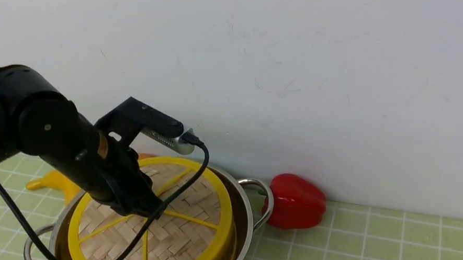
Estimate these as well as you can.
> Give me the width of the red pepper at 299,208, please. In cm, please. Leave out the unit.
8
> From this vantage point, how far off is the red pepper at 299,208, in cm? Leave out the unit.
67
